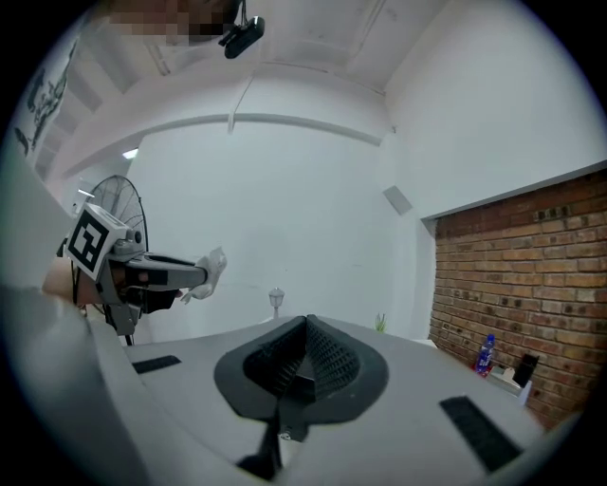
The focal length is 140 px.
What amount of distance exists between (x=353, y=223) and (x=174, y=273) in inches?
42.05

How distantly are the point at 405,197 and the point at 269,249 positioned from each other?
110.9 centimetres

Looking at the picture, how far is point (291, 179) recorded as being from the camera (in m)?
1.013

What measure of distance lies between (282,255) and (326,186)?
0.617 m

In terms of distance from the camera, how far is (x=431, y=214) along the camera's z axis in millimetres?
860

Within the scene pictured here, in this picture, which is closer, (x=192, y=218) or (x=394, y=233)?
(x=192, y=218)

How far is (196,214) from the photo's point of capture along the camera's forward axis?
88.2 cm

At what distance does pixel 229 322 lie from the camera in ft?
2.785

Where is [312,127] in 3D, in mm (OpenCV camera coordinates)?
(65, -1026, 1096)

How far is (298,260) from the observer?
3.154 feet

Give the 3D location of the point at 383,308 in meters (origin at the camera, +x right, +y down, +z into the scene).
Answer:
(0.642, 0.550, 1.028)

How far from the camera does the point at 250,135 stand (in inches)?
39.47

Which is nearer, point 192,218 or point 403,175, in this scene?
point 192,218

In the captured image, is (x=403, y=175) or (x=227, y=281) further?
(x=403, y=175)

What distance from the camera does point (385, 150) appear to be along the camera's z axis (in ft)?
3.608

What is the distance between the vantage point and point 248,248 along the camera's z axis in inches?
36.23

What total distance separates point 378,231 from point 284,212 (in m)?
0.762

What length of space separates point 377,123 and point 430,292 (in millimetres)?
1708

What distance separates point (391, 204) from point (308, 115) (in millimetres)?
1085

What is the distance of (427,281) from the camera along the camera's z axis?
3.053 ft

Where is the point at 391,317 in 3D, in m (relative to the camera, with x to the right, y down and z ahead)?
(0.734, 0.654, 1.032)
